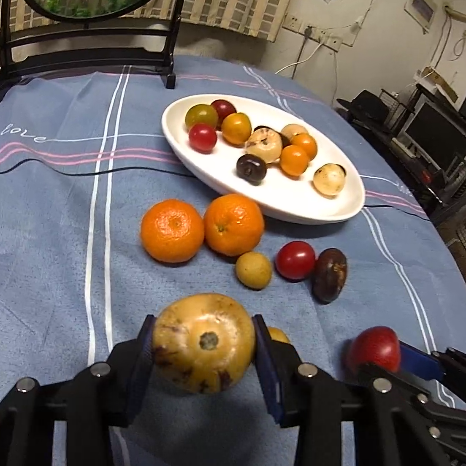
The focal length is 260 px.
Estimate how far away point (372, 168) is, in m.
0.37
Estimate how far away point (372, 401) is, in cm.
5.6
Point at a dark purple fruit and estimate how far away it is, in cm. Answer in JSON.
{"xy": [330, 275], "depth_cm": 17.4}
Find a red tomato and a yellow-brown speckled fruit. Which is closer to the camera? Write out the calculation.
Red tomato: at (296, 260), depth ≈ 18.5 cm
Yellow-brown speckled fruit: at (203, 343), depth ≈ 9.8 cm
Depths: 9.8 < 18.5
Closer to the camera: yellow-brown speckled fruit
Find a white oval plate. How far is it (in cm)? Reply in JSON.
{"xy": [338, 205], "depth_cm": 26.7}
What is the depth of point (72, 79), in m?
0.36
